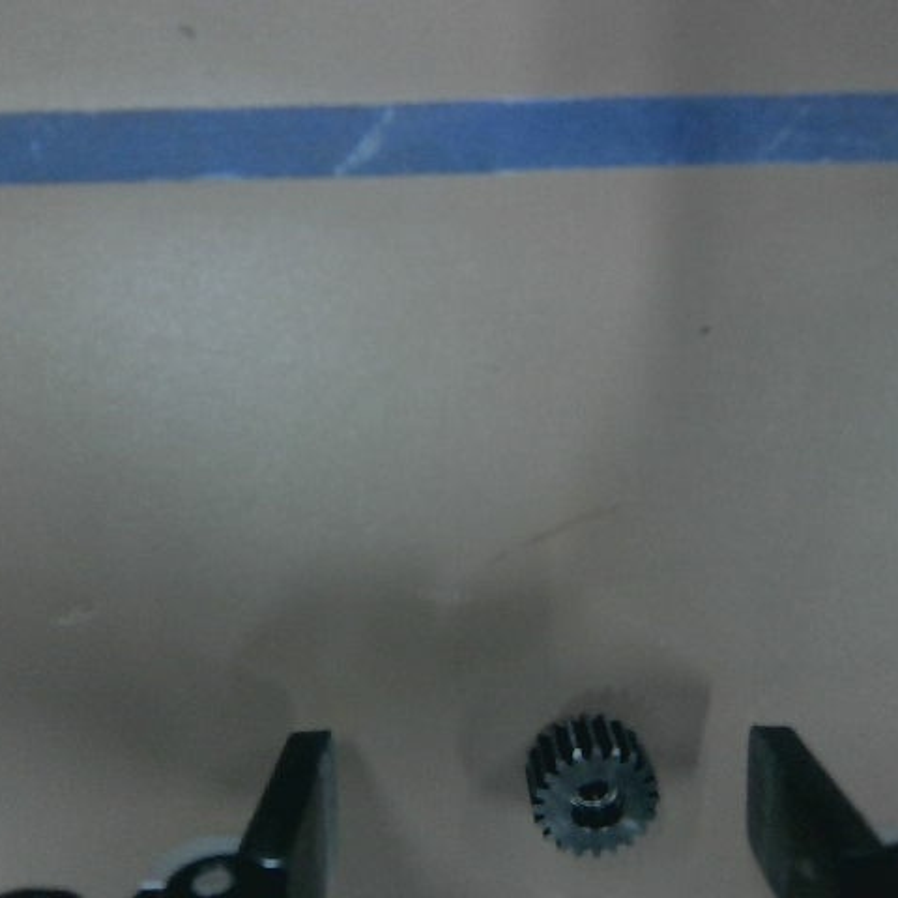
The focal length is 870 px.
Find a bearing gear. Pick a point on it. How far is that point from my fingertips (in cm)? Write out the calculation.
Where the fingertips would meet: at (538, 763), depth: about 16.0 cm
Bearing gear: at (592, 784), depth: about 15.0 cm
Ahead = object depth - fingertip depth = 15.0 - 16.0 = -1.0 cm
Right of the fingertips: about 0.8 cm
Down from the fingertips: about 0.0 cm
Distance = sqrt(ahead^2 + right^2 + down^2) = sqrt((-1.0)^2 + 0.8^2 + 0.0^2) = 1.3 cm
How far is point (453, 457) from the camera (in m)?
0.14
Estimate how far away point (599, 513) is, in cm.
14.4
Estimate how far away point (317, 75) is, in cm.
12.5
